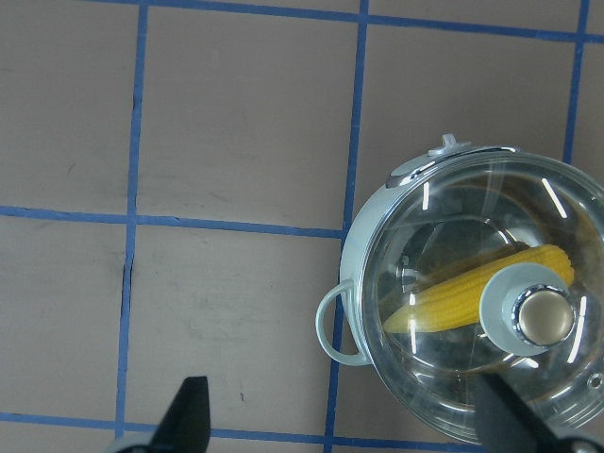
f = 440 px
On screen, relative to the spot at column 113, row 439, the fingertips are higher.
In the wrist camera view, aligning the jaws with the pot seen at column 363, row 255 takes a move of 3.6 centimetres right and 1.4 centimetres up.
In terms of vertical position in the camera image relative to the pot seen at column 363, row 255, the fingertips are further down.
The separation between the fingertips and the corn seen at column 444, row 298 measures 27.5 centimetres.
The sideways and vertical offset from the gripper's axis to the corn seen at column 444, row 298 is 11.8 centimetres right and 3.5 centimetres down.
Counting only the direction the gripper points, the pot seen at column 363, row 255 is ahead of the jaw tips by 20.1 centimetres.
